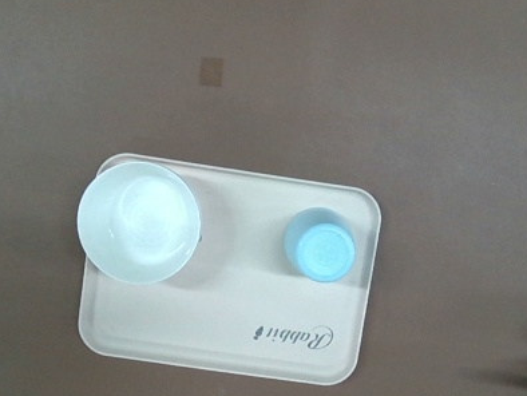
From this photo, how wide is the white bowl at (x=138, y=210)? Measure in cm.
I'd say 11.7 centimeters.
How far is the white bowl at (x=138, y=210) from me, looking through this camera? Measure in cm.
It's 54.3 centimeters away.
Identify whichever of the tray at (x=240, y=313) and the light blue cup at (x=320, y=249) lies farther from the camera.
Farther: the tray
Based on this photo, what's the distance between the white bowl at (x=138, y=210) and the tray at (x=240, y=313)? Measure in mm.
Roughly 156 millimeters in a straight line.
